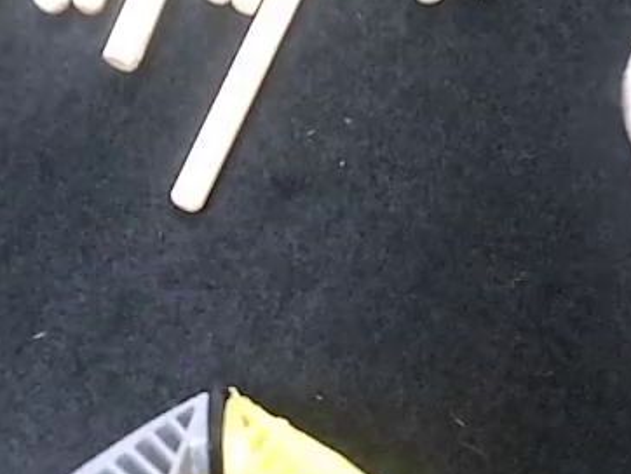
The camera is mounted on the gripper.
Operator: the depth at the spot at pixel (183, 155)? Tell me briefly.
Robot: 15.6 cm.
Operator: What's the depth of the spot at pixel (422, 187) in this frame? Tell me briefly.
Robot: About 16.3 cm.
Operator: Report the depth value at the spot at pixel (121, 79). Answer in a sentence.
Robot: The depth is 15.5 cm.
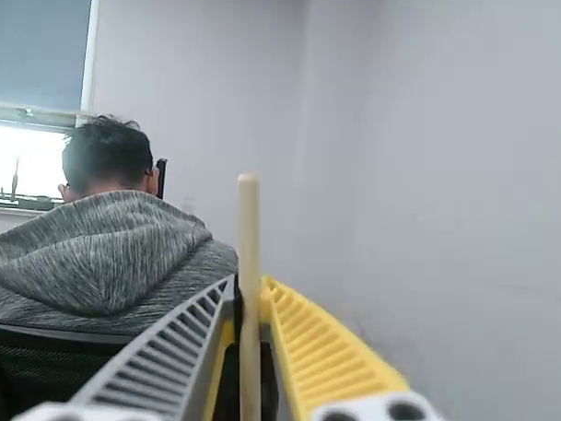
Operator: the depth at the spot at pixel (372, 121)? Tell me briefly.
Robot: 162.6 cm.
Operator: What's the depth of the spot at pixel (471, 143) in this frame? Tell me briefly.
Robot: About 112.4 cm.
Operator: Report the depth value at the spot at pixel (237, 151). Answer in a sentence.
Robot: The depth is 185.5 cm.
